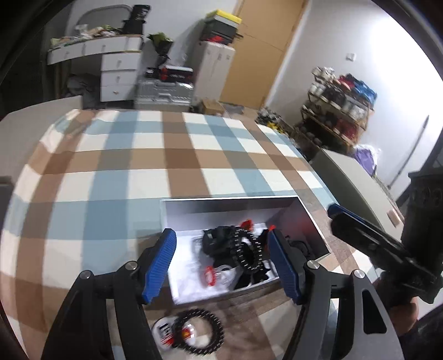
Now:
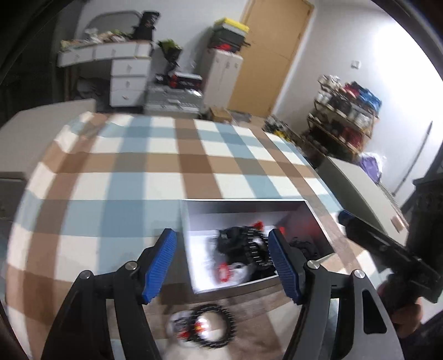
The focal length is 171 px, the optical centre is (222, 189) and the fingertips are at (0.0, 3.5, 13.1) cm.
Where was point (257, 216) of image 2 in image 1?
[246, 214]
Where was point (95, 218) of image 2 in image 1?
[79, 220]
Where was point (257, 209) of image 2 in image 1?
[246, 207]
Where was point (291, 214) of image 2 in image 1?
[284, 210]
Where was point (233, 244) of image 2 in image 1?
[219, 245]
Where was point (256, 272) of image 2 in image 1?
[243, 275]
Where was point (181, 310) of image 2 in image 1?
[166, 315]
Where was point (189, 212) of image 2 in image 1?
[169, 212]
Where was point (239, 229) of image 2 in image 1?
[227, 228]
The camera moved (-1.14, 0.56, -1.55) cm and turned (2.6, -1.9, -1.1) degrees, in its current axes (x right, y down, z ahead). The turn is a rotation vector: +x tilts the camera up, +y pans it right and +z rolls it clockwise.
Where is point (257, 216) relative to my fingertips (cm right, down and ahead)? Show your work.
Same point in image 1: (246, 214)
Lens distortion: small
With the camera's turn undone = (246, 214) rotated by (-2.6, 1.9, 1.1) degrees = (251, 223)
Shift in y = 223 - 216 = 7 px, too small to triangulate
Estimated depth ~ 23.3 cm
Right of the camera = (x - centre x) * depth / focal length = (257 - 222) * 23.3 / 171 = 4.8 cm
Down from the camera = (y - centre y) * depth / focal length = (216 - 189) * 23.3 / 171 = 3.7 cm
From the fingertips = (right, down, depth) - fingertips = (4.8, 3.7, 23.3) - (0.0, 3.5, 13.1) = (4.8, 0.2, 10.2) cm
Between the fingers? no
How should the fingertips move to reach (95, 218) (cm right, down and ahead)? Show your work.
Same point in image 1: (79, 220)
Lens distortion: too large to triangulate
Estimated depth ~ 18.5 cm
Right of the camera ~ -17.3 cm
Down from the camera ~ 3.9 cm
From the fingertips = (right, down, depth) - fingertips = (-17.3, 3.9, 18.5) - (0.0, 3.5, 13.1) = (-17.3, 0.4, 5.4) cm
Between the fingers? no
